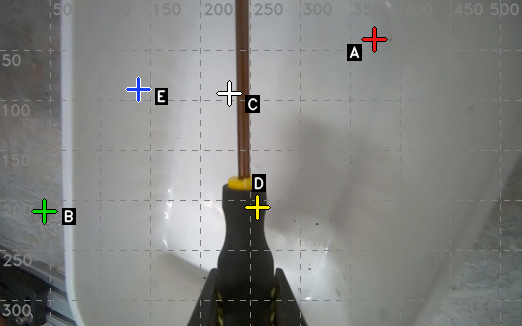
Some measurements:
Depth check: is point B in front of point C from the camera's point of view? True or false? False
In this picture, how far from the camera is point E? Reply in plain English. Point E lies at roughly 11.6 cm from the camera.
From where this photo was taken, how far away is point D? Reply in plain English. The picture puts point D at a depth of 7.4 cm.
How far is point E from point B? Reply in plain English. Straight-line distance, point E to point B: 19.3 cm.
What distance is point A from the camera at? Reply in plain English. From where the picture was taken, point A is about 10.5 cm away.
